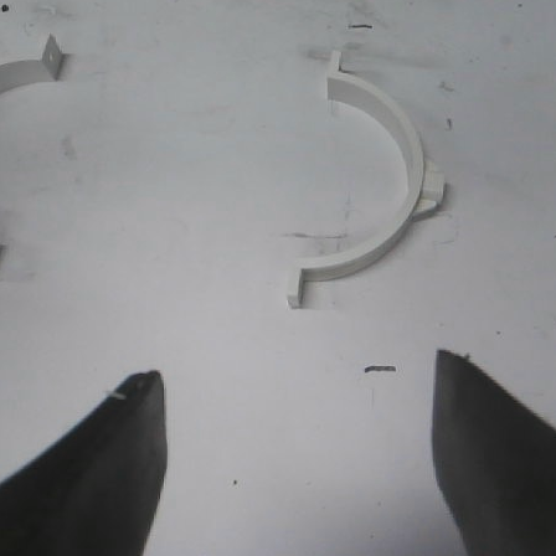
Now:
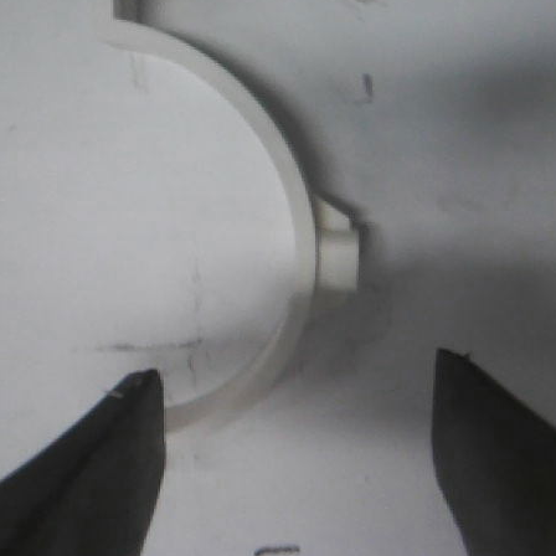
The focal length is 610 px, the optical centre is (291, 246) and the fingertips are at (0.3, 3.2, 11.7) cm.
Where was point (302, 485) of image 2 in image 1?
[399, 326]
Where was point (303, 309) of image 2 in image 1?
[409, 212]
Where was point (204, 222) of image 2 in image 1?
[356, 176]
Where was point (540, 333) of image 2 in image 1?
[544, 246]
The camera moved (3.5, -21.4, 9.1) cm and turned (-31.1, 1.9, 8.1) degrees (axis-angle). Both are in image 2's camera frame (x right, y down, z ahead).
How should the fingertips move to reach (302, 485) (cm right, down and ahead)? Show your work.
Same point in image 1: (399, 326)
Lens distortion: small
Without the rotation = (399, 326) rotated by (31.1, -1.9, -8.1) degrees = (372, -36)
Shift in y = -36 - 485 = -521 px
Pixels from centre = -36 - 246 = -282 px
Depth = (focal length * move down - pixels from centre * move ahead) / shift = (610 * (-21.4) - (-282) * 9.1) / (-521) = (-13054 - (-2566.2)) / (-521) = -10487.8 / (-521) = 20.1 cm
Right of the camera = (x - centre x) * depth / focal length = (302 - 291) * 20.1 / 610 = 0.4 cm
Down from the camera = (y - centre y) * depth / focal length = (485 - 246) * 20.1 / 610 = 7.9 cm
Offset = (right, down, depth) - fingertips = (0.4, 7.9, 20.1) - (0.3, 3.2, 11.7) = (0.1, 4.7, 8.4) cm
Between the fingers? no
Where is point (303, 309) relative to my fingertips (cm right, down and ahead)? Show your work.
Same point in image 1: (409, 212)
Lens distortion: small
Without the rotation = (409, 212) rotated by (31.1, -1.9, -8.1) degrees = (376, -188)
Shift in y = -188 - 309 = -497 px
Pixels from centre = -188 - 246 = -434 px
Depth = (focal length * move down - pixels from centre * move ahead) / shift = (610 * (-21.4) - (-434) * 9.1) / (-497) = (-13054 - (-3949.4)) / (-497) = -9104.6 / (-497) = 18.3 cm
Right of the camera = (x - centre x) * depth / focal length = (303 - 291) * 18.3 / 610 = 0.4 cm
Down from the camera = (y - centre y) * depth / focal length = (309 - 246) * 18.3 / 610 = 1.9 cm
Offset = (right, down, depth) - fingertips = (0.4, 1.9, 18.3) - (0.3, 3.2, 11.7) = (0.1, -1.3, 6.6) cm
Between the fingers? no
